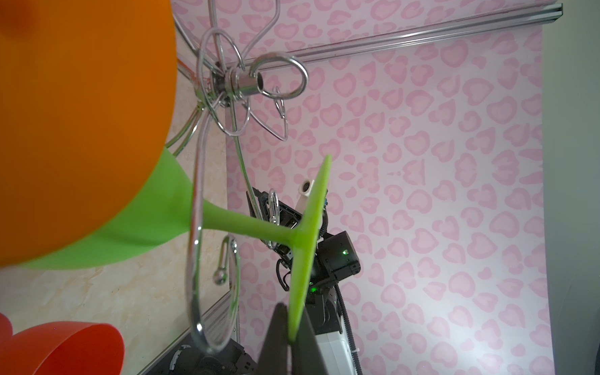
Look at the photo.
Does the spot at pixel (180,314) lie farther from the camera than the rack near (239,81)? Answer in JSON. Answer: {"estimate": true}
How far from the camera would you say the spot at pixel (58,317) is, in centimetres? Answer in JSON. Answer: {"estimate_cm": 29.4}
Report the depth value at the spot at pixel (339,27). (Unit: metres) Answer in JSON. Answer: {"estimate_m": 0.654}
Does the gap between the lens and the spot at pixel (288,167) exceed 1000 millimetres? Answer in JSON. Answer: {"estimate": false}
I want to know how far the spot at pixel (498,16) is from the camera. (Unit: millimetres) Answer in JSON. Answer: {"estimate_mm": 644}
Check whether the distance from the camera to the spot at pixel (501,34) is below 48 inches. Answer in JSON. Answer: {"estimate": true}
